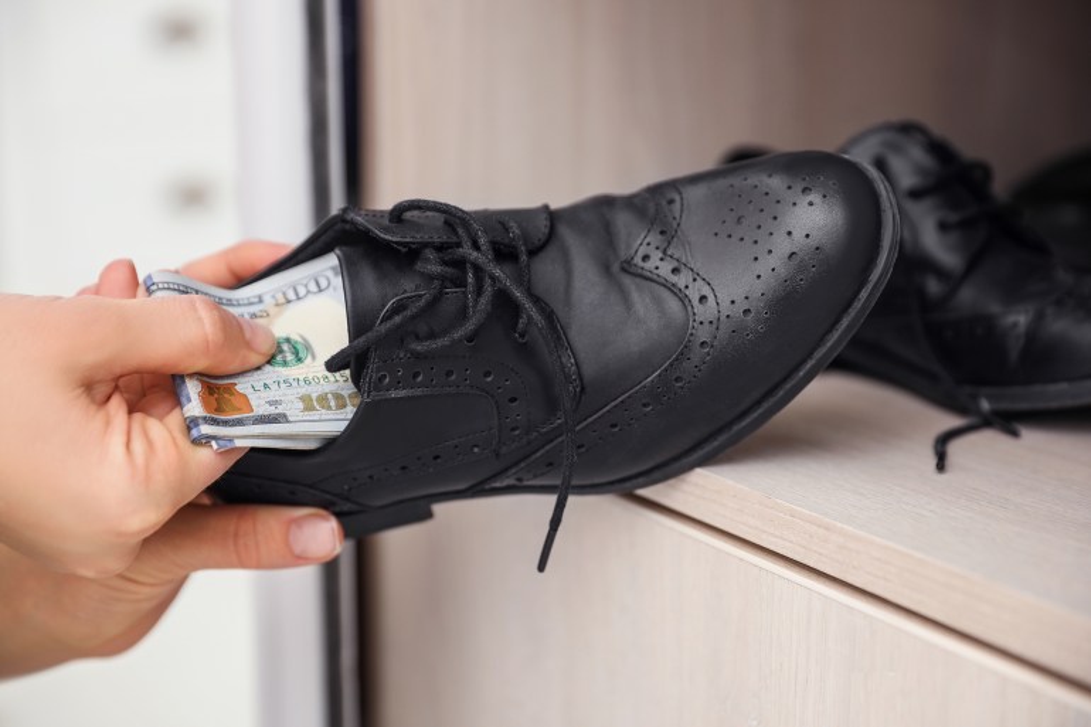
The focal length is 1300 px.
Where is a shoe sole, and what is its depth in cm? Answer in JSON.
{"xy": [719, 437], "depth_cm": 46.2}
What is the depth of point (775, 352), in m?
0.453
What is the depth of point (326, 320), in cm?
46.7
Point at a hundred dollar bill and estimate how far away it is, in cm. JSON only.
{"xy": [286, 376], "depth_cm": 43.9}
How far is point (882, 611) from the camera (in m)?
0.400
